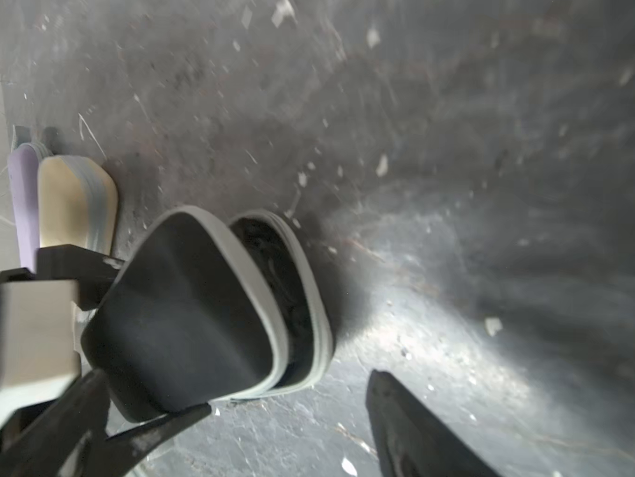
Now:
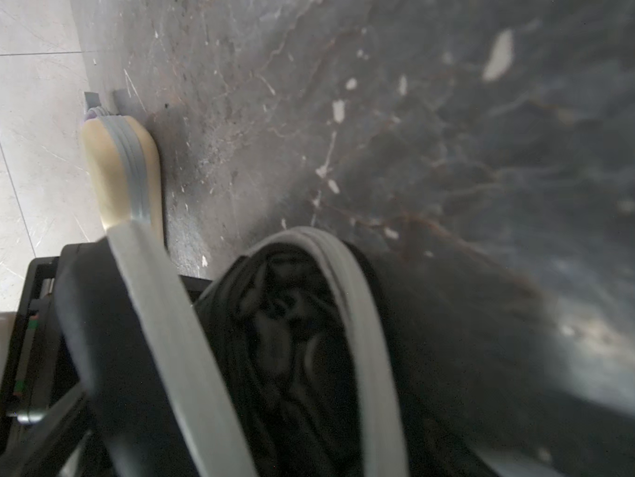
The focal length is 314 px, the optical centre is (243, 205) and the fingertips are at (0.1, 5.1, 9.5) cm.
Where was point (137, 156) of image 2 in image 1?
[100, 195]
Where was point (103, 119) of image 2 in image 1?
[65, 159]
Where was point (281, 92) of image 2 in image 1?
[261, 163]
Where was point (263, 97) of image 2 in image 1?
[246, 163]
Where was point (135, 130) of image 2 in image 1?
[99, 172]
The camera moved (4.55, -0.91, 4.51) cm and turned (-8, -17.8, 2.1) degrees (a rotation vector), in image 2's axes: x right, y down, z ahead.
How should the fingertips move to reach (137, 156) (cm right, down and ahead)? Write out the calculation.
Match in image 1: (100, 195)
Lens distortion: small
Without the rotation = (100, 195) rotated by (8, 17.8, -2.1) degrees = (204, 156)
Shift in x = 204 - 137 = 67 px
Pixels from centre = 204 - 243 = -39 px
Depth = (focal length × move right - pixels from centre × move ahead) / shift = (314 × 4.55 - (-39) × 4.51) / 67 = (1428.7 - (-175.89)) / 67 = 1604.59 / 67 = 23.9 cm
Right of the camera ≈ -8.1 cm
Down from the camera ≈ -3.5 cm
From the fingertips = (right, down, depth) - fingertips = (-8.1, -3.5, 23.9) - (0.1, 5.1, 9.5) = (-8.2, -8.6, 14.4) cm
Between the fingers? no
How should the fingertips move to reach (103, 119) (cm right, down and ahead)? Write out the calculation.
Match in image 1: (65, 159)
Lens distortion: small
Without the rotation = (65, 159) rotated by (8, 17.8, -2.1) degrees = (173, 125)
Shift in x = 173 - 103 = 70 px
Pixels from centre = 173 - 243 = -70 px
Depth = (focal length × move right - pixels from centre × move ahead) / shift = (314 × 4.55 - (-70) × 4.51) / 70 = (1428.7 - (-315.7)) / 70 = 1744.4 / 70 = 24.9 cm
Right of the camera ≈ -11.1 cm
Down from the camera ≈ -6.4 cm
From the fingertips = (right, down, depth) - fingertips = (-11.1, -6.4, 24.9) - (0.1, 5.1, 9.5) = (-11.2, -11.5, 15.4) cm
Between the fingers? no
